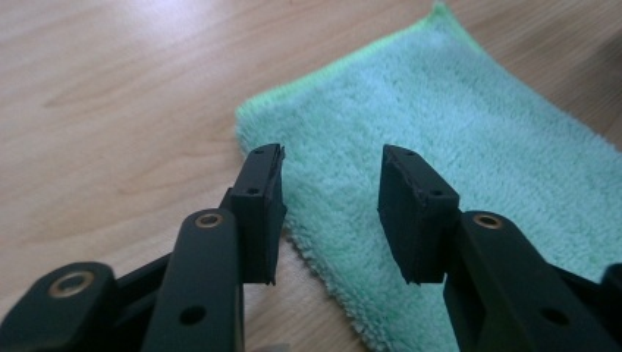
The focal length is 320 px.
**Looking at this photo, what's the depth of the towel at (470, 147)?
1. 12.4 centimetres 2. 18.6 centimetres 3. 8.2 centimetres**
1. 12.4 centimetres

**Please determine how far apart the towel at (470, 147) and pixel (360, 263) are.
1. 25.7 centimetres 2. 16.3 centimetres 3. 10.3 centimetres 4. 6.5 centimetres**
4. 6.5 centimetres

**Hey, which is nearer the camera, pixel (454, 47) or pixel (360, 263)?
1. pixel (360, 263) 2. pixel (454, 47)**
1. pixel (360, 263)

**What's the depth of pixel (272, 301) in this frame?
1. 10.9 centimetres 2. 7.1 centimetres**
1. 10.9 centimetres

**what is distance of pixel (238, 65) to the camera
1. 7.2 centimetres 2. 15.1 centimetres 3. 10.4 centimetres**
2. 15.1 centimetres

